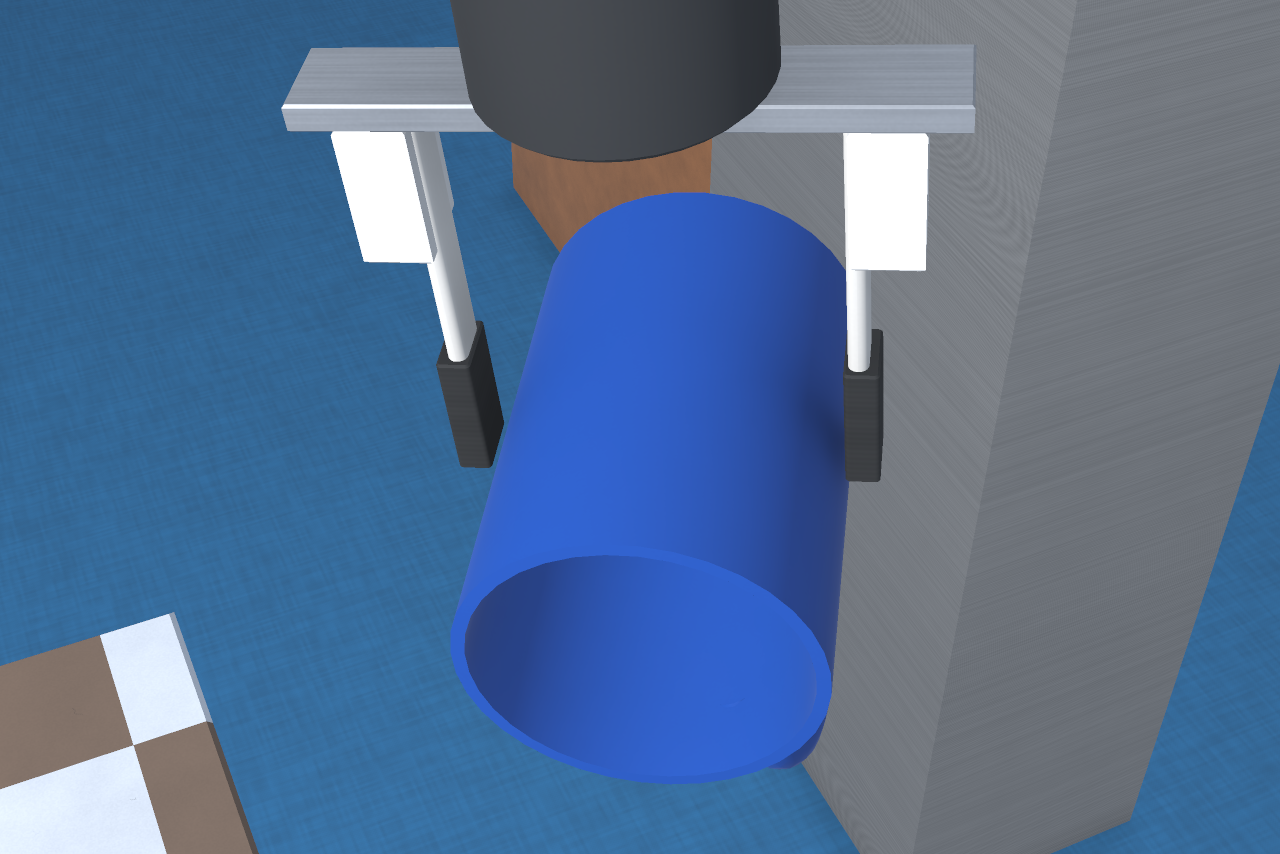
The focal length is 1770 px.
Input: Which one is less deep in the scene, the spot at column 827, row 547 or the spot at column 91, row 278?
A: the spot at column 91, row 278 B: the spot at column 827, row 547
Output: B
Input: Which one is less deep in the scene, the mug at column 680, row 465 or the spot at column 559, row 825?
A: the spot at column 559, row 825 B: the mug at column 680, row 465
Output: B
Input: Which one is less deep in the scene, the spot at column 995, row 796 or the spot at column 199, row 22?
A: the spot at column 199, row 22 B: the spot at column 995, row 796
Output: B
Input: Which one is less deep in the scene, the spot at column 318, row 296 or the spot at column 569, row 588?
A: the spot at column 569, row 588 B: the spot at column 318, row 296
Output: A
